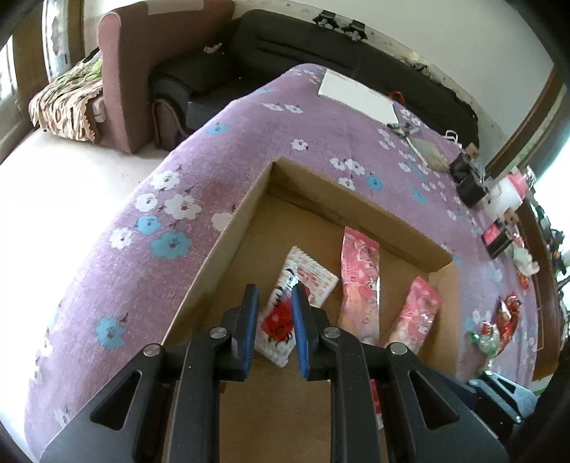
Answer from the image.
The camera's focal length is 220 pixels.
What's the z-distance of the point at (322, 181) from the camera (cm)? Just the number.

16.4

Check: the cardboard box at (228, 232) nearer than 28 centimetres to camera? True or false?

True

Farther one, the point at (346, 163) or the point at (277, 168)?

point at (346, 163)

